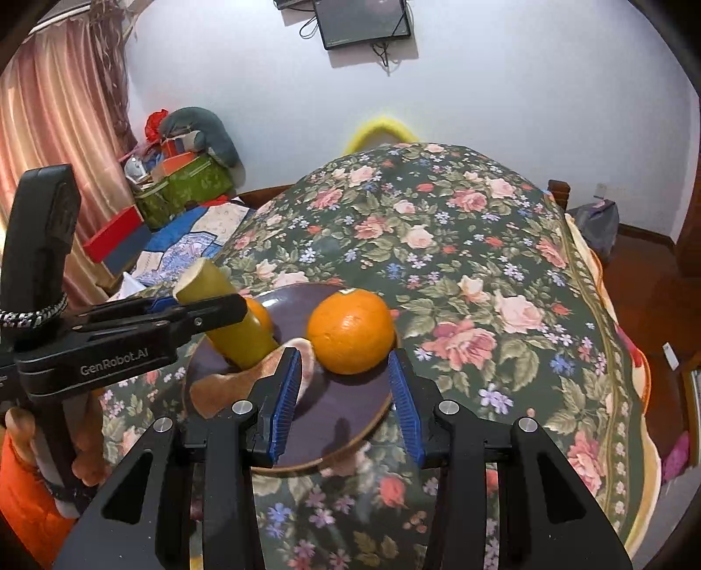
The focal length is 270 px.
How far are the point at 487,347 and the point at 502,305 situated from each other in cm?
6.5

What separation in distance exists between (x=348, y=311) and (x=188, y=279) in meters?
0.108

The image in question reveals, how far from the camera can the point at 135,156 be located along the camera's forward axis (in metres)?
1.267

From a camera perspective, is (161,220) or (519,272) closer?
(519,272)

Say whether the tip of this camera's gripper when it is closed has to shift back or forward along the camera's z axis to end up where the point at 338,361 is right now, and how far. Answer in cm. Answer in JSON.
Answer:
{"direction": "forward", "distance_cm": 5.4}

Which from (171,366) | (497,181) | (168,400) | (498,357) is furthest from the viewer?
(497,181)

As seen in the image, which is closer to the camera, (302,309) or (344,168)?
(302,309)

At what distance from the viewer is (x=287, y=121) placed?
4.062ft

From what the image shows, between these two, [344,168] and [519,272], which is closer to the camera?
[519,272]

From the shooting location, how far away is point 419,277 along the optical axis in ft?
0.966

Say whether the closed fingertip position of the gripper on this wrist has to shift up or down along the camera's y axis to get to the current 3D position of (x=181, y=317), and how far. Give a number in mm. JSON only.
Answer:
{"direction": "up", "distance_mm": 24}

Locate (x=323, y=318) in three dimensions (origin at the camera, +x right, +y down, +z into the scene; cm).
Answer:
(-1.3, 1.9, 19.2)

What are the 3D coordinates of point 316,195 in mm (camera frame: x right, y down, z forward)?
(-49, -183, 495)

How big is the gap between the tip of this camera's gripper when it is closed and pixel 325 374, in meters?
0.091

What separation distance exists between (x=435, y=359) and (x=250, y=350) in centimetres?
13.9

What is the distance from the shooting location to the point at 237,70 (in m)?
1.040

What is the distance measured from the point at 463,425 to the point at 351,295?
138 mm

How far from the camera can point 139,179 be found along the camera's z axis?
125.8 cm

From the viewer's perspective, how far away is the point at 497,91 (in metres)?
0.827

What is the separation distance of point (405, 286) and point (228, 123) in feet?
5.285

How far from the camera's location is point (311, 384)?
208 millimetres

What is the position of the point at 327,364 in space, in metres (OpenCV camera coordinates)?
(-0.011, 0.053, 0.190)

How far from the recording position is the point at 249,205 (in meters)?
0.932

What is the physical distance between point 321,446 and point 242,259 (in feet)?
0.922

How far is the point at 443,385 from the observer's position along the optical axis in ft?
0.594

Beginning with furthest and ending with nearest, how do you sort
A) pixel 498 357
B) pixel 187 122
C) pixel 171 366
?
1. pixel 187 122
2. pixel 171 366
3. pixel 498 357

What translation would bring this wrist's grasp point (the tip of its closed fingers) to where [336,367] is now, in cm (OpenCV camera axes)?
(-0.6, 1.8, 5.9)
